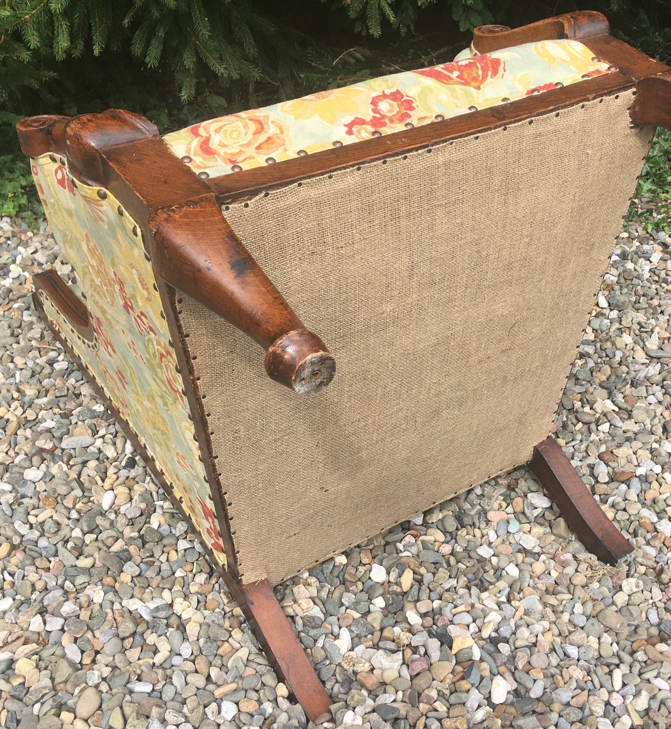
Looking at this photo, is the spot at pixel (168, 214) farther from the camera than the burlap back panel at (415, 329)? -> No.
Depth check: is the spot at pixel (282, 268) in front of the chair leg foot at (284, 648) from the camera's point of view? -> Yes.
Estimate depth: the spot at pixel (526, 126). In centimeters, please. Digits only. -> 119.4
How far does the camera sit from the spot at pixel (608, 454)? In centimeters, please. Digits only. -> 182.0
